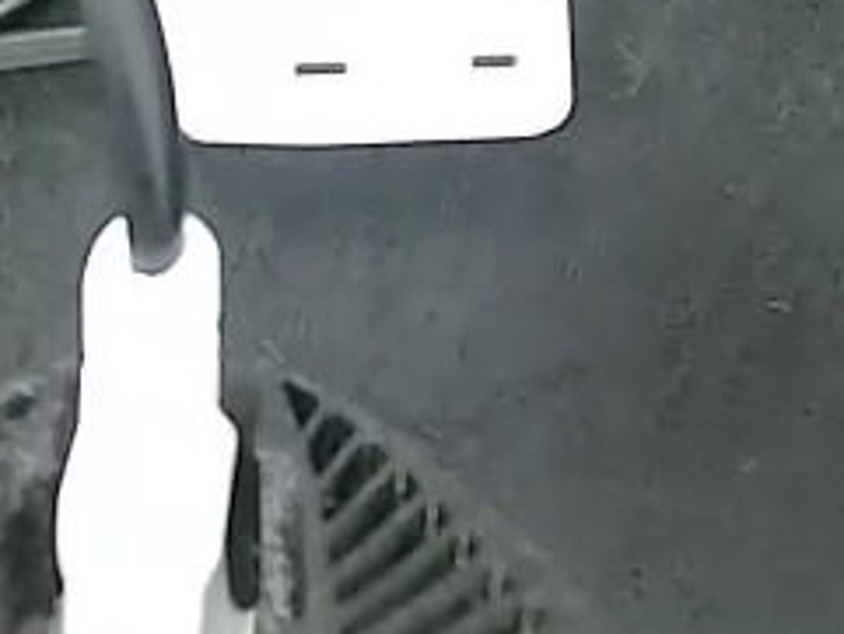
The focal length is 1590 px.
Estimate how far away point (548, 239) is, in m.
0.21
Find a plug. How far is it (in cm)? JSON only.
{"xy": [141, 548], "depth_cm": 11.8}
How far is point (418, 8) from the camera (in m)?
0.19
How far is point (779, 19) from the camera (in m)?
0.21
